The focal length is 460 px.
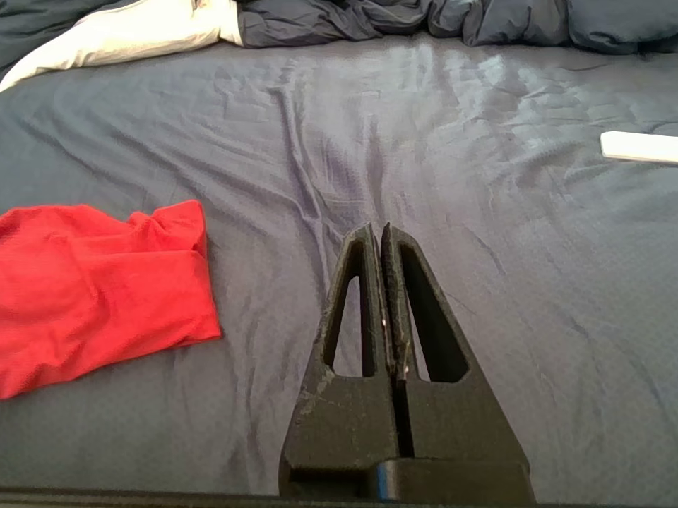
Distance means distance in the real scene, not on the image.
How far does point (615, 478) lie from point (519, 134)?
18.44 inches

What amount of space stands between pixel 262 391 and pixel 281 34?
88.5 centimetres

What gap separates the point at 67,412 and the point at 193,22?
925 mm

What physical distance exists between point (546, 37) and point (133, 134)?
832 mm

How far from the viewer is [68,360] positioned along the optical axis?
35.5 cm

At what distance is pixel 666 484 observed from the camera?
29.6 cm

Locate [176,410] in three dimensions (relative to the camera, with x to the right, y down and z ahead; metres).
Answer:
(-0.123, 0.119, 0.344)

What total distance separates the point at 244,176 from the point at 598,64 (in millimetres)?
725

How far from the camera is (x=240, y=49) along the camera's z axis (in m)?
1.01

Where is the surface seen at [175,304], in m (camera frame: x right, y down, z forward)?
(-0.130, 0.040, 0.362)

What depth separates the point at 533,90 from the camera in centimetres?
78.7

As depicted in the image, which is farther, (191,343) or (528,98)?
(528,98)

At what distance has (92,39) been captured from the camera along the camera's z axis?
0.94m

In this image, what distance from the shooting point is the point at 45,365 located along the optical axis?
1.167 ft

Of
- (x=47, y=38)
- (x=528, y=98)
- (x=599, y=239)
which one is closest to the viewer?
(x=599, y=239)

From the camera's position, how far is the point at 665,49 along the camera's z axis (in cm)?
88.0

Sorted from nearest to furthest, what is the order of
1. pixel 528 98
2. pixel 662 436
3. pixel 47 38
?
pixel 662 436 → pixel 528 98 → pixel 47 38

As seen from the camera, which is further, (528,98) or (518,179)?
(528,98)

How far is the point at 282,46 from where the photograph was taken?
1.01 meters

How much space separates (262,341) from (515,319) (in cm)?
20.8

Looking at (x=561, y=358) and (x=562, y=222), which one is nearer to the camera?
(x=561, y=358)

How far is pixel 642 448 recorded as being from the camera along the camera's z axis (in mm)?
308

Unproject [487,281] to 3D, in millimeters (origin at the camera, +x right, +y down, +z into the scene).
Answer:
(132, 24, 407)
